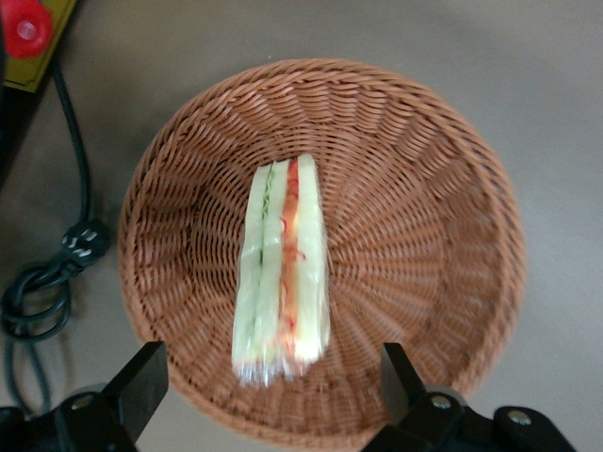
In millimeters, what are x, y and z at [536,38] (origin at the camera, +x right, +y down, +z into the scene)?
(175, -146, 274)

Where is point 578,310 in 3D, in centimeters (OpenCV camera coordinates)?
(22.8, 6.6, 30.1)

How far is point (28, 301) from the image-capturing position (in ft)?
1.145

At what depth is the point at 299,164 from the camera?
0.265 metres

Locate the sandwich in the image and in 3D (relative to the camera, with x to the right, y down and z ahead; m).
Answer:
(283, 273), at (-0.012, 0.025, 0.217)

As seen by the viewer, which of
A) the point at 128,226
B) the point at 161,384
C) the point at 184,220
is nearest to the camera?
the point at 161,384

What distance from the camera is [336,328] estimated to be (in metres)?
0.315

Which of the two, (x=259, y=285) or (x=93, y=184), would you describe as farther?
(x=93, y=184)

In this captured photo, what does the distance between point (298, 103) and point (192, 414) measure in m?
0.304

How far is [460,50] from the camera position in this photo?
0.281m

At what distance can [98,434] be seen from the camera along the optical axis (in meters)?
0.089

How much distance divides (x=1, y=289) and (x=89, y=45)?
24.7cm

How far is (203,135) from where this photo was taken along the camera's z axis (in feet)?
0.895

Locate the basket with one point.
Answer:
(405, 235)

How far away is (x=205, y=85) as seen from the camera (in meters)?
0.305

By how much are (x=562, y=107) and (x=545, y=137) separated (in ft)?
0.082

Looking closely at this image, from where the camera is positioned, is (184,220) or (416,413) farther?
(184,220)

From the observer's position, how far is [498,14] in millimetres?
275

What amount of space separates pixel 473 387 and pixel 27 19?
0.397m
